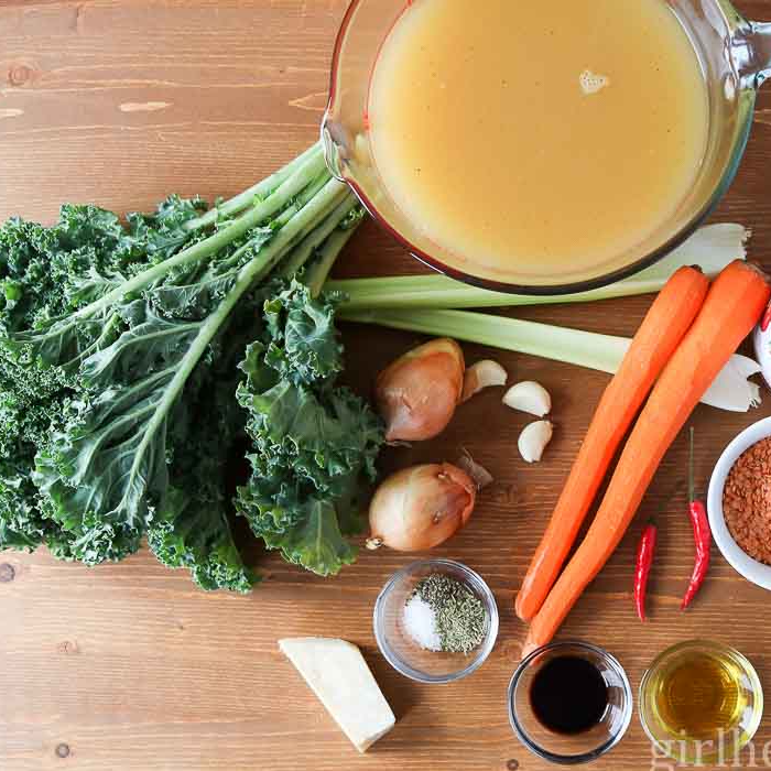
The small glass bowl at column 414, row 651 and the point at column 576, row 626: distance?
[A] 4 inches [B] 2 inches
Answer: A
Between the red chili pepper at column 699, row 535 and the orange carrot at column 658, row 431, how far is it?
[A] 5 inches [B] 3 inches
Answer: B
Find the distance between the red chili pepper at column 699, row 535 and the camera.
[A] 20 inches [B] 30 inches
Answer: B
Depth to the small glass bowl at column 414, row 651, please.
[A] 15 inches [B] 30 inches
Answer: B
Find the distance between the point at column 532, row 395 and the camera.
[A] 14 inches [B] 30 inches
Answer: B
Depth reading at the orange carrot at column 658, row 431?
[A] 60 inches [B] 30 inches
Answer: B
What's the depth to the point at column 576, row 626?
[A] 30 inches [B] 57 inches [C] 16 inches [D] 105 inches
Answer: A
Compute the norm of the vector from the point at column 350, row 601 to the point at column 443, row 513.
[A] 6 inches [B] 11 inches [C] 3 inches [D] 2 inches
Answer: C
